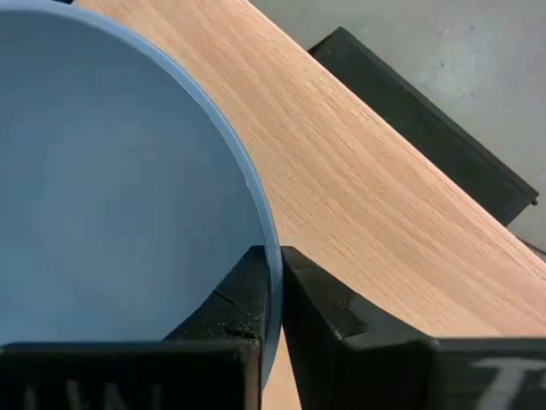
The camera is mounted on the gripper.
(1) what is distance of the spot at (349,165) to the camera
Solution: approximately 11.4 inches
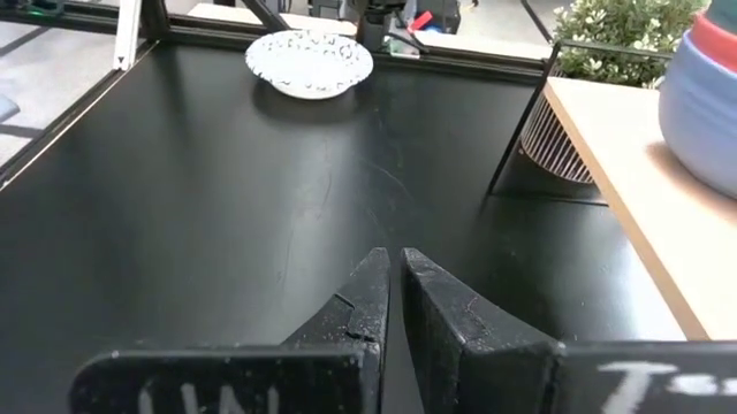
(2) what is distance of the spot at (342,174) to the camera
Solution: approximately 18.3 inches
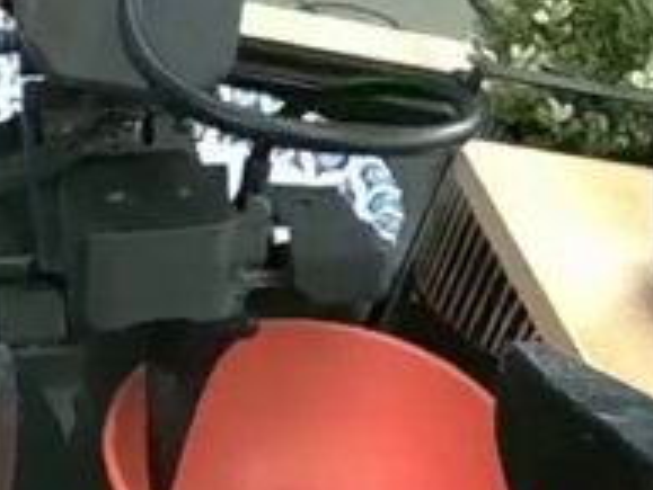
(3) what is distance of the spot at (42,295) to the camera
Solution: approximately 13.8 inches
